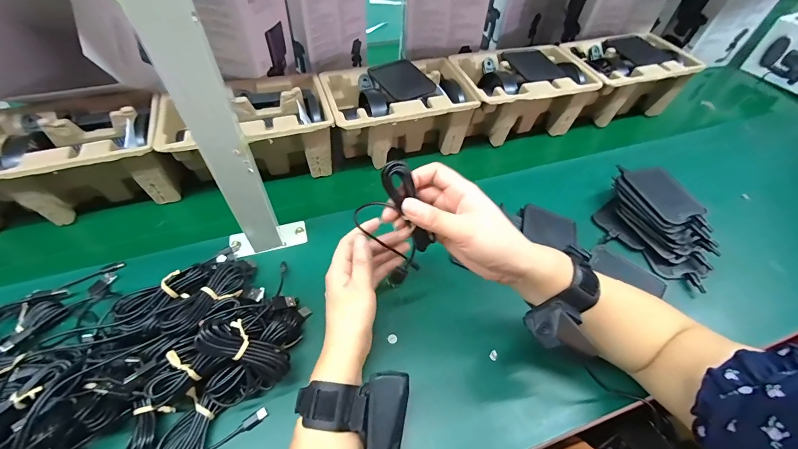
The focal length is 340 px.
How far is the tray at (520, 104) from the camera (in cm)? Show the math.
Edges: (449, 56), (601, 86)
Real size ≈ 28.3 cm
Size in the image = √((601 - 449)² + (86 - 56)²) = 155 px
Depth = focal length · real size / size in the image = 340 · 28.3 / 155 = 62.1 cm
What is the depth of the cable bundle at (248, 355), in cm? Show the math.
Edges: (200, 326), (289, 369)
Real size ≈ 9.1 cm
Size in the image = √((289 - 200)² + (369 - 326)²) = 99 px
Depth = focal length · real size / size in the image = 340 · 9.1 / 99 = 31.3 cm
